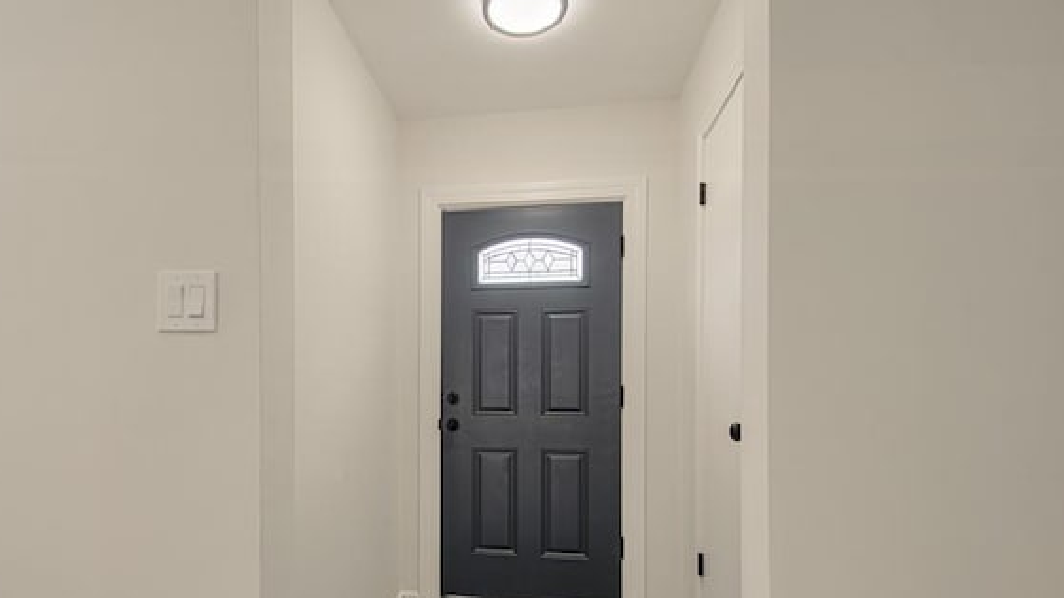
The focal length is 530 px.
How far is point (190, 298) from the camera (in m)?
0.967
